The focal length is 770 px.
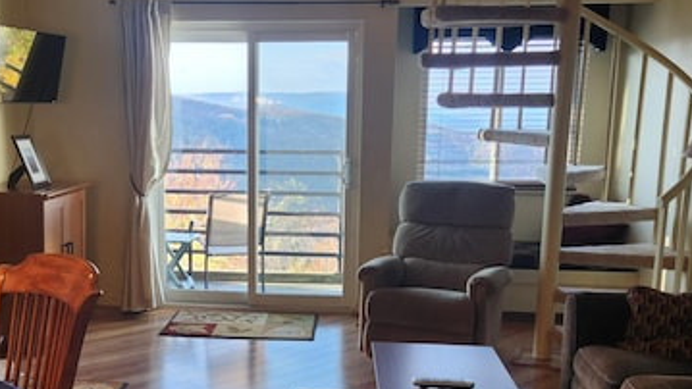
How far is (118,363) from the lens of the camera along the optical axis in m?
4.20

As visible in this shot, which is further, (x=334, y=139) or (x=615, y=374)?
(x=334, y=139)

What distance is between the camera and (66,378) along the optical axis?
194 centimetres

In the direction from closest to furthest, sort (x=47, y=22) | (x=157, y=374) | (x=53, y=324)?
1. (x=53, y=324)
2. (x=157, y=374)
3. (x=47, y=22)

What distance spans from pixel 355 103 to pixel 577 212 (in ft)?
5.30

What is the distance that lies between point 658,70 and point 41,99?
160 inches

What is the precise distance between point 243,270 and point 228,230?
335mm

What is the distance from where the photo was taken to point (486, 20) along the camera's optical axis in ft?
14.7

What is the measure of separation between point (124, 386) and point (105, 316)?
1.46 meters

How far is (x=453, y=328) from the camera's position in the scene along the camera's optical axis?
414 cm

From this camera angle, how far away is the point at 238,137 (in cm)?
543

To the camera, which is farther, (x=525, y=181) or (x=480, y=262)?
(x=525, y=181)

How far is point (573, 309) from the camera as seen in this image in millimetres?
3428

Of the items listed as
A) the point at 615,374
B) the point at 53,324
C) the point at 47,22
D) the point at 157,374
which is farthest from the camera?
the point at 47,22

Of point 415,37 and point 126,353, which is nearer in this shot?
point 126,353

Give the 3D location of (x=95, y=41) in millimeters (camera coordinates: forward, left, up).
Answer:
(5229, 1720, 1054)

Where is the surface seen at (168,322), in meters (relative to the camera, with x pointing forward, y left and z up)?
(5.05, 1.19, -0.86)

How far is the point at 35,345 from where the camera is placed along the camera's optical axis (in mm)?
2127

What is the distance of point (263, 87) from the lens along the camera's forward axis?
5.38m

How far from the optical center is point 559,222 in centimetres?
459

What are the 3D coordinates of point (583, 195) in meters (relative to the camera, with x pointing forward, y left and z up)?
(5.57, -1.61, -0.02)

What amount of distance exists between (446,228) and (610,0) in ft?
6.40

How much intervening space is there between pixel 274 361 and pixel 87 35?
8.57 ft
